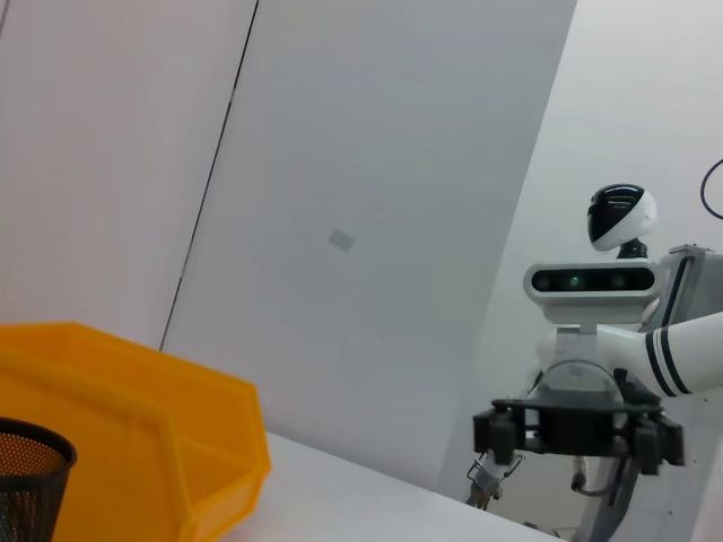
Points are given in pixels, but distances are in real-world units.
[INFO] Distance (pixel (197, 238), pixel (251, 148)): 14.3 cm.
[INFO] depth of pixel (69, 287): 70.4 cm.
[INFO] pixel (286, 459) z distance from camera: 79.6 cm.
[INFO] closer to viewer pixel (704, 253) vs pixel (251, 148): Pixel (251, 148).
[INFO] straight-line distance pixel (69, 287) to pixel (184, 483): 33.9 cm.
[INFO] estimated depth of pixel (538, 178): 265.6 cm.
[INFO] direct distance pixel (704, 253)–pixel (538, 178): 82.6 cm.
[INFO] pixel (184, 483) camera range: 44.3 cm.
